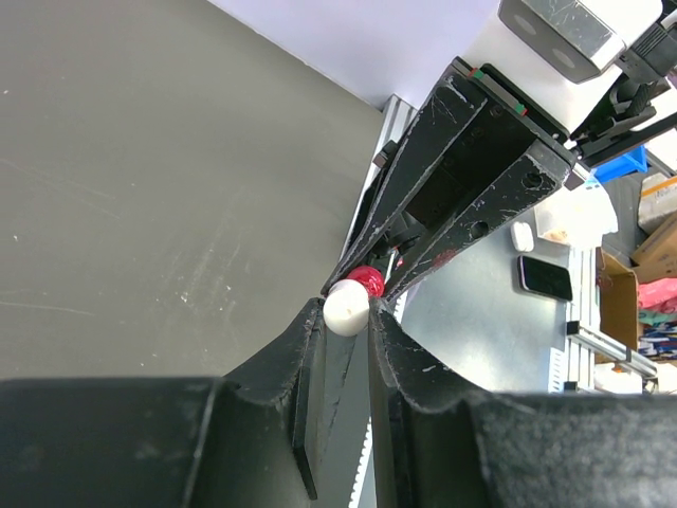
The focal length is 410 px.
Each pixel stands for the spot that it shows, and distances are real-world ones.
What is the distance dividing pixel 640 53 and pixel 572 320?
808 mm

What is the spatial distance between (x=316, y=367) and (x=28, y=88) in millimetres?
605

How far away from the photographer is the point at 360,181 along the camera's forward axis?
0.710 m

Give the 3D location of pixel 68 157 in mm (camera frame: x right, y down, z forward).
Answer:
(-343, -121, 509)

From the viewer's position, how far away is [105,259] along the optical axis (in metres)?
0.495

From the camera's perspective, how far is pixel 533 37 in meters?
0.138

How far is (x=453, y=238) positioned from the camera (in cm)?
19.7

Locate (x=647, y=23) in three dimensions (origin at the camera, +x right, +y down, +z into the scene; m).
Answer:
(0.090, -0.068, 0.121)

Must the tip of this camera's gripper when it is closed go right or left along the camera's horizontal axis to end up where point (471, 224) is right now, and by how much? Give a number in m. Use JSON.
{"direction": "right", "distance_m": 0.058}

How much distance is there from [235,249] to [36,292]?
9.08 inches

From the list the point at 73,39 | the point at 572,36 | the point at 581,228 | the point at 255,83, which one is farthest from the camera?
the point at 581,228

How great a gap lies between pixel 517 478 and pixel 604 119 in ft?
0.994

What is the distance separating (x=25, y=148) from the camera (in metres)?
0.490

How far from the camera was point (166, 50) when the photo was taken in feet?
2.015

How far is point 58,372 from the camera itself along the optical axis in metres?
0.443

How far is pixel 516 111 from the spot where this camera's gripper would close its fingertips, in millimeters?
108

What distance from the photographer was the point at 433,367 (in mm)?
84

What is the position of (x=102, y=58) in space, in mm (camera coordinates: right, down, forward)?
(-334, -270, 565)

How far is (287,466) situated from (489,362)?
71.5cm

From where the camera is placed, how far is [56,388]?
3.4 centimetres

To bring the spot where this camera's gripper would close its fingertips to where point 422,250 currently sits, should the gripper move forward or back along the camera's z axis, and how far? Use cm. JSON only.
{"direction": "forward", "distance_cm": 5.3}

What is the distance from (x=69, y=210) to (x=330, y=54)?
49.8 cm

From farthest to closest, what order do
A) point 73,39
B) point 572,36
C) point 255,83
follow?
point 255,83 → point 73,39 → point 572,36

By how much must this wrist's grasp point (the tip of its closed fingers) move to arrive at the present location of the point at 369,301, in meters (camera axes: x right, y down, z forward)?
(0.008, -0.003, -0.007)

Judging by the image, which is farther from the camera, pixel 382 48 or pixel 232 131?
pixel 382 48

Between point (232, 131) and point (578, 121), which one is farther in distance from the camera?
point (232, 131)

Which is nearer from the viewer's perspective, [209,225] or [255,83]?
[209,225]
